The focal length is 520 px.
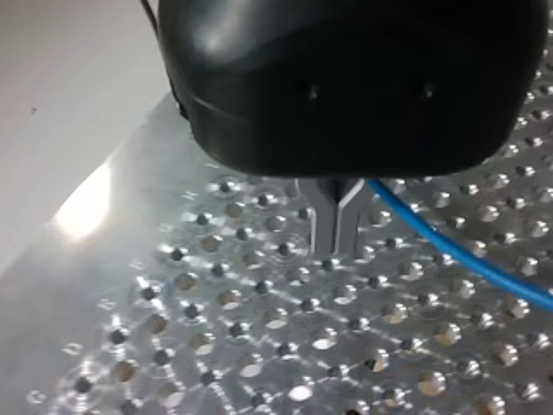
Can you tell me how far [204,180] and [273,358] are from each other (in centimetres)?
9.3

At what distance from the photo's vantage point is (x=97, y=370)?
0.190 metres

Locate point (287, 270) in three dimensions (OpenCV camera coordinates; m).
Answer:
(0.005, 0.025, 0.210)

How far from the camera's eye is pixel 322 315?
0.197m

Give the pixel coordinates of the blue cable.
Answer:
(507,280)

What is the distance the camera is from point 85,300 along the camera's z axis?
208 millimetres

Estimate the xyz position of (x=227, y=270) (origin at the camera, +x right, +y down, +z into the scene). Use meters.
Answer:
(-0.020, 0.026, 0.212)

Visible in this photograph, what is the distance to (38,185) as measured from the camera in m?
0.254

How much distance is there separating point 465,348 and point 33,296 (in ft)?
0.547

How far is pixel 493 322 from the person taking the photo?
19.0cm

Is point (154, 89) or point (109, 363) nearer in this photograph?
point (109, 363)

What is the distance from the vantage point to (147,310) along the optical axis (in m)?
0.203

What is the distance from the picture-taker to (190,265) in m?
0.215

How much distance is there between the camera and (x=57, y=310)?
20.6cm

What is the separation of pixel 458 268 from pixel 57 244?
16.6 cm

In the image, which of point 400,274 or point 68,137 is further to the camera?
point 68,137

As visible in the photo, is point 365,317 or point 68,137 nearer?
point 365,317

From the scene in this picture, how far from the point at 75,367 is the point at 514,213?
0.603 ft
